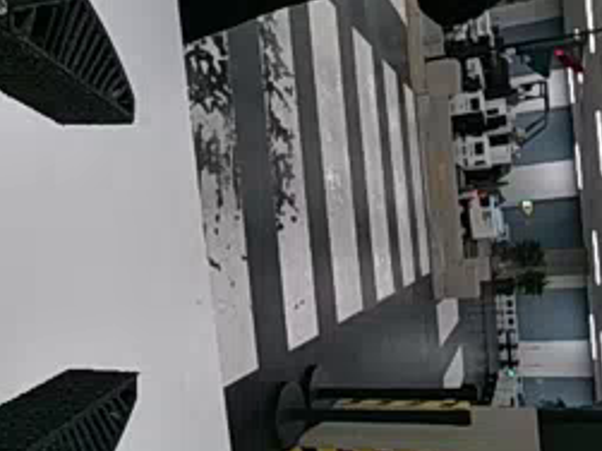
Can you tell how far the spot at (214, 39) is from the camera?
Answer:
2.29 m
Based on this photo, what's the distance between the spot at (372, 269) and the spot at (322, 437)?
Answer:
1.81 m
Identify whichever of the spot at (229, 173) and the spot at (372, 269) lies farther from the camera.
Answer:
the spot at (372, 269)
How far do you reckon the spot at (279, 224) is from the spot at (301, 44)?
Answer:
1.21 m
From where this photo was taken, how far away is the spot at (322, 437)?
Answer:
2.55 m
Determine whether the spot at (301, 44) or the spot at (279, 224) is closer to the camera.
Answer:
the spot at (279, 224)
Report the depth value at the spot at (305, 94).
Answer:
3.21 m
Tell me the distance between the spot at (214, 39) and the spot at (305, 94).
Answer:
1.00 m
